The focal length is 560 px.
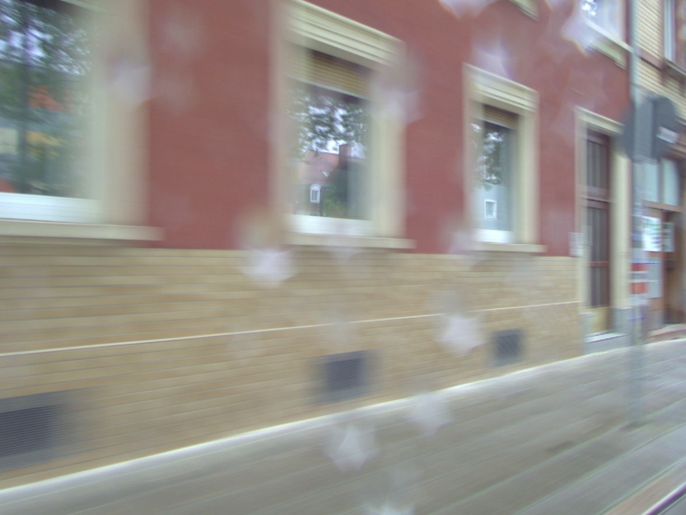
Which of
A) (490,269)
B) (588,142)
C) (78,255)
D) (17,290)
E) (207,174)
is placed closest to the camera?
(17,290)

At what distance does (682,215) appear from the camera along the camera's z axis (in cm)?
1150

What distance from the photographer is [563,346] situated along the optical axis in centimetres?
766

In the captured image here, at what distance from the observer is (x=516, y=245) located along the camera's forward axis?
6857 mm

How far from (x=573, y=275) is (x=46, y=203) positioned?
6.81 meters

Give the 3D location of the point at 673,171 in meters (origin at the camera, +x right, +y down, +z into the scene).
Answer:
(6.45, -1.62, 11.02)

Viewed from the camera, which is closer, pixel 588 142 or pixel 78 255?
pixel 78 255

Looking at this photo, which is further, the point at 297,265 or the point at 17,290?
the point at 297,265

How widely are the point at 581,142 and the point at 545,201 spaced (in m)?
1.32

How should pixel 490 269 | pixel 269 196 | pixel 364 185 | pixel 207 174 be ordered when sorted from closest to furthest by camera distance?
pixel 207 174
pixel 269 196
pixel 364 185
pixel 490 269

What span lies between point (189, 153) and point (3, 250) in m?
1.39

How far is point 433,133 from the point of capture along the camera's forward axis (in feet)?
19.6

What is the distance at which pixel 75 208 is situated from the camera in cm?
374

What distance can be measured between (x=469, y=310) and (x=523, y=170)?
83.7 inches

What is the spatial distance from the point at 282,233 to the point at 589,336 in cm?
556

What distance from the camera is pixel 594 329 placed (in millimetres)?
8840

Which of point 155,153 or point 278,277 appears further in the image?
point 278,277

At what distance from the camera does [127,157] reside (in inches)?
149

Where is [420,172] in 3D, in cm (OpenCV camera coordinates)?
(80, -84, 579)

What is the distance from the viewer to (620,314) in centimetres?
922

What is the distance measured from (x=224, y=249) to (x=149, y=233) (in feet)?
1.99

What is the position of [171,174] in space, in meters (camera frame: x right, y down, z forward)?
(-1.25, -0.58, 3.99)

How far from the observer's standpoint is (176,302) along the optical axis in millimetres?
4012
